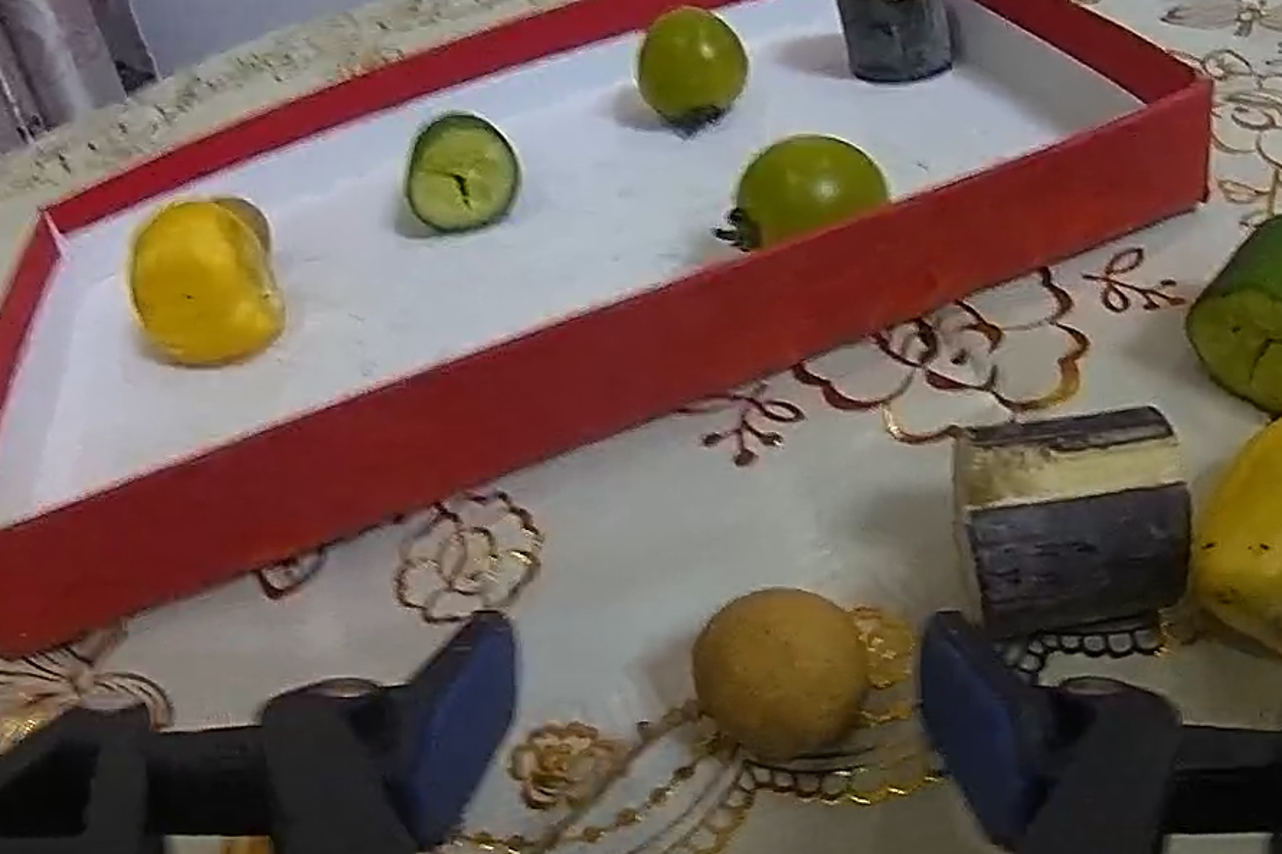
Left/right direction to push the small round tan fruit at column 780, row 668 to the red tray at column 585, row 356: left.
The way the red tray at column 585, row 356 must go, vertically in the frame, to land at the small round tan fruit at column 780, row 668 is down.
